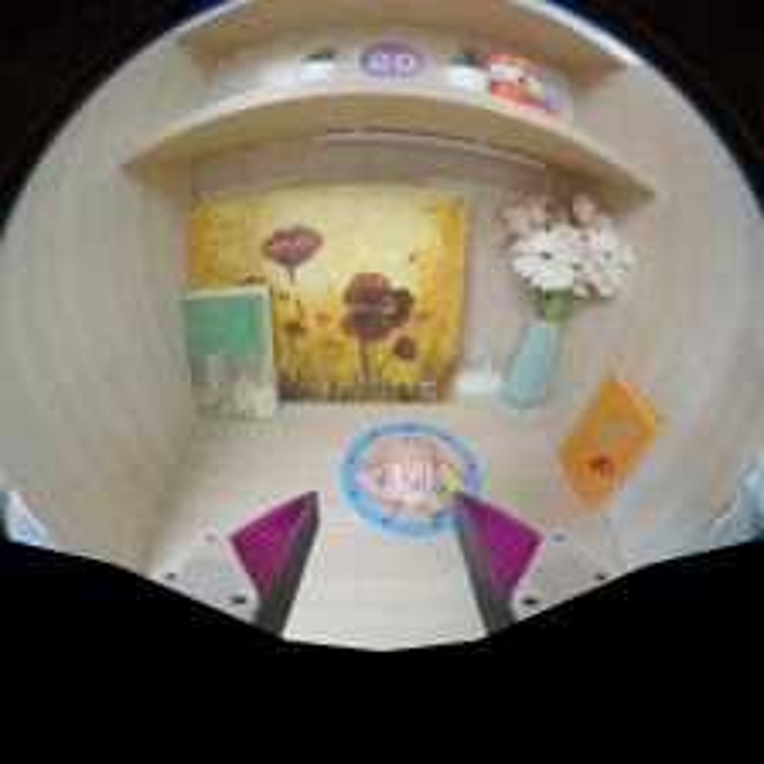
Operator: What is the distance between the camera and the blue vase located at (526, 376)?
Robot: 51.9 cm.
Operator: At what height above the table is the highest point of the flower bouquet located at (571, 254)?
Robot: 41.8 cm.
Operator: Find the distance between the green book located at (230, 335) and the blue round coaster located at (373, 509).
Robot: 36.8 cm.
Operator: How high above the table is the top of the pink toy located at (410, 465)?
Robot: 4.1 cm.
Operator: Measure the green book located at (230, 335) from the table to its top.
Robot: 23.0 cm.
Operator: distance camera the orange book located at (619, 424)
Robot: 33.9 cm.
